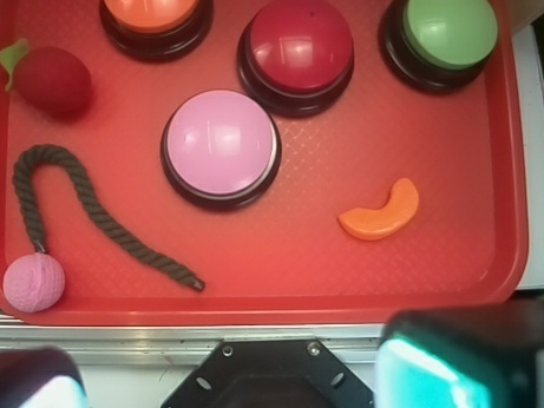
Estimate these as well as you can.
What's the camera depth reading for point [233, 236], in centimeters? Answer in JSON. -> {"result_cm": 28.8}
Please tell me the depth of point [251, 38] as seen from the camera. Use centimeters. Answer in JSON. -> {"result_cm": 27.1}
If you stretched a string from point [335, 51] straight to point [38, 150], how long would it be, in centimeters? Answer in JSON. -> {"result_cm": 22.4}
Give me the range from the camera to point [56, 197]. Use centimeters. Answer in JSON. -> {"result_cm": 27.6}
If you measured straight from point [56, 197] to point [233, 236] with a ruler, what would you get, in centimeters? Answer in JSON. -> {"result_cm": 13.6}
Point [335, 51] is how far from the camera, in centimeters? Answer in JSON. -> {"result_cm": 27.3}
